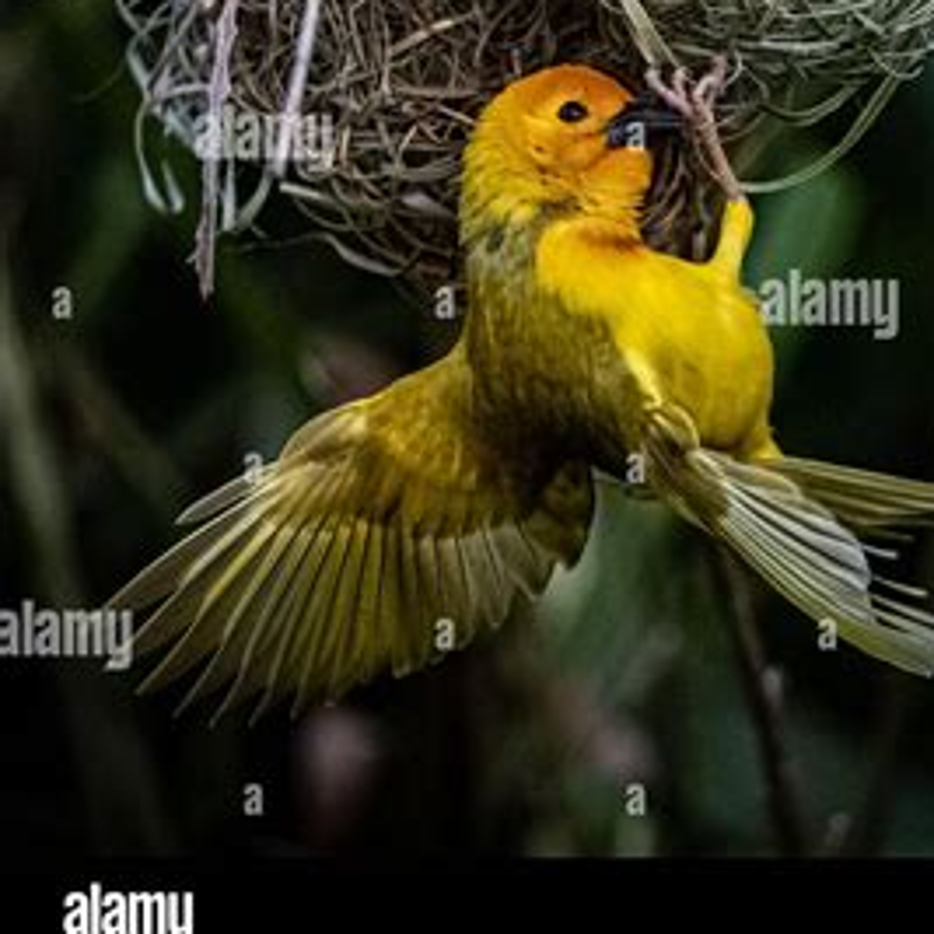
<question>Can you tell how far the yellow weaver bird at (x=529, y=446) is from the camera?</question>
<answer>80.3 cm</answer>
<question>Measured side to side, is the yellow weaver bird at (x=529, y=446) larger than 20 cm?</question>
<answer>no</answer>
